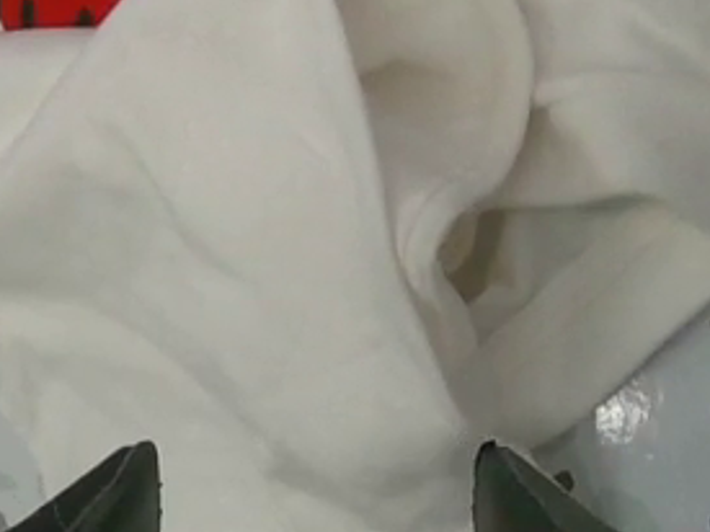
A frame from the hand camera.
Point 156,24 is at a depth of 24.3 centimeters.
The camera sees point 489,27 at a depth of 24.2 centimeters.
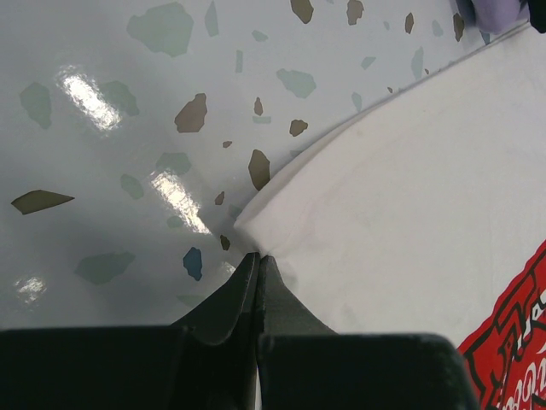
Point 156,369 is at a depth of 3.1 centimeters.
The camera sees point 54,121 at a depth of 12.3 centimeters.
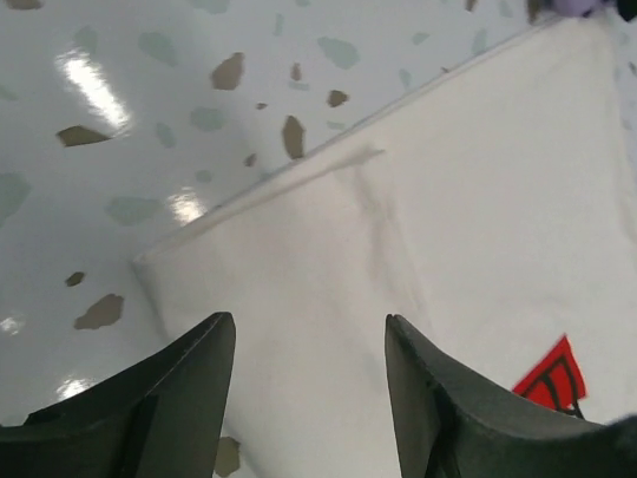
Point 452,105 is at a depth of 27.7 centimeters.
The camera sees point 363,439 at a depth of 26.4 centimeters.
